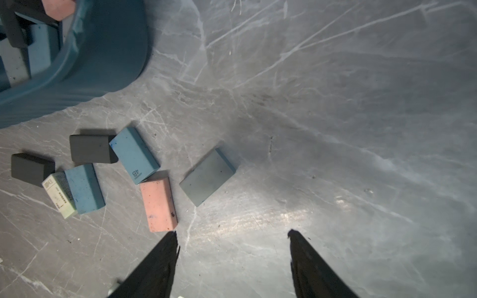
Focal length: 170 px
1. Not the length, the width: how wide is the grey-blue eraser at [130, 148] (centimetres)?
2.7 centimetres.
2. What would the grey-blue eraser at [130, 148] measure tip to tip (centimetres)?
4.5 centimetres.
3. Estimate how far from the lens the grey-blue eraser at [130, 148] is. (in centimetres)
15.0 centimetres.
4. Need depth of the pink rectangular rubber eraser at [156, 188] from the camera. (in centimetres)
14.9 centimetres.
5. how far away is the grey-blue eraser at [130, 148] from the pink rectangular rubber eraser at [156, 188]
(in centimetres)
4.1 centimetres.
